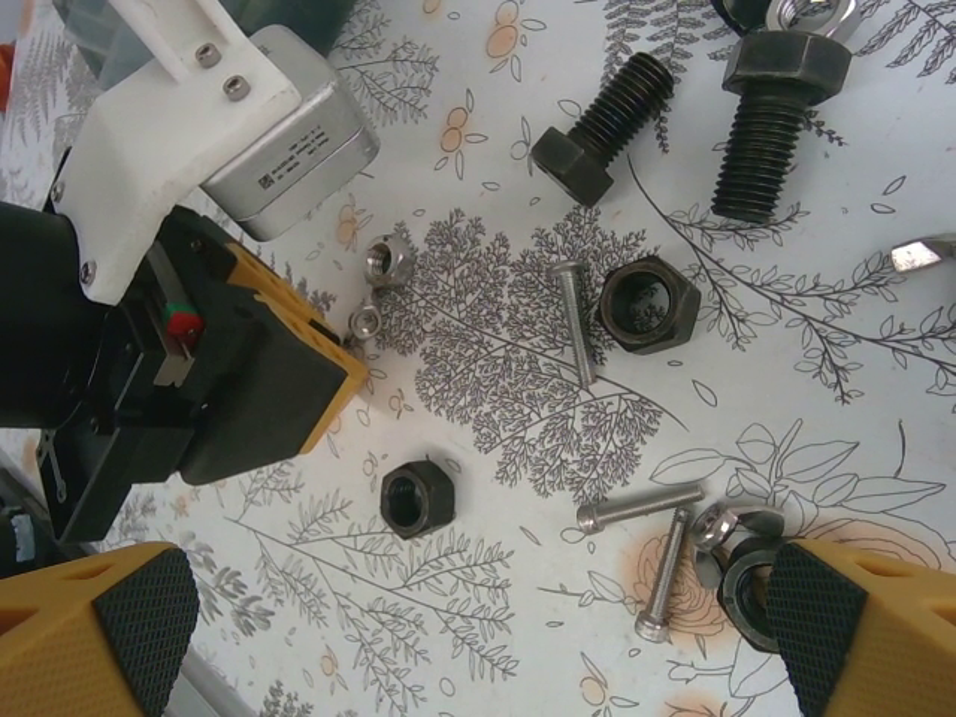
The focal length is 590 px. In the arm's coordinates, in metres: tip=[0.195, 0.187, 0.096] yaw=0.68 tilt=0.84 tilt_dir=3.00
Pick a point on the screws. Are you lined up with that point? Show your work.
Screws: at (574, 317)
Going straight down, the gripper lands at: (664, 511)
Gap right in the picture: about -0.023 m
Gap up in the picture: about 0.054 m
Picture right, in the arm's axes = (cos(yaw), sin(yaw)) = (cos(0.68), sin(0.68)) = (0.778, 0.629)
Picture up, in the arm's axes = (-sin(yaw), cos(yaw)) = (-0.629, 0.778)
Move = gap right * picture right + gap up * picture up = -0.023 * (0.778, 0.629) + 0.054 * (-0.629, 0.778) = (-0.052, 0.028) m
Target = tip + move = (0.195, 0.187) + (-0.052, 0.028) = (0.143, 0.215) m
Length of the move = sqrt((-0.052)^2 + 0.028^2) = 0.059 m
Lined up (within 0.02 m)? 0.059 >= 0.02, so no
